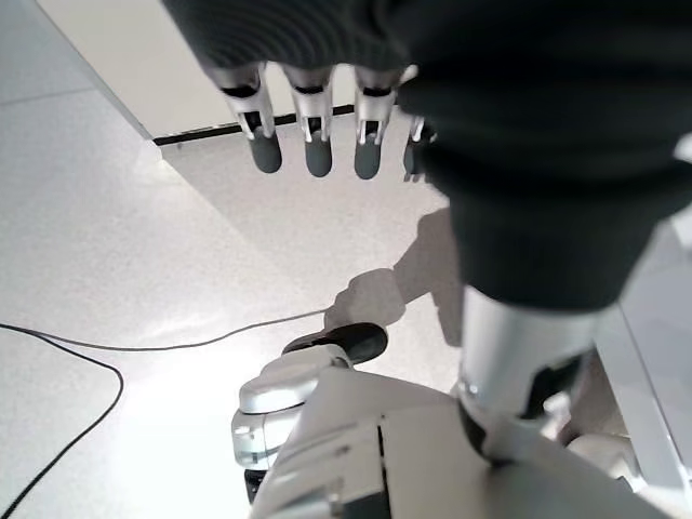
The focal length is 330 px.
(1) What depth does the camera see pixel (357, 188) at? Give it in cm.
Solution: 72.3 cm
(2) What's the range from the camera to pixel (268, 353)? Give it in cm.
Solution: 69.2 cm
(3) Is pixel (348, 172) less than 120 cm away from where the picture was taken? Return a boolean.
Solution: true
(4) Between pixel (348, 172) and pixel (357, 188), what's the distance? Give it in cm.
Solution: 4.1 cm
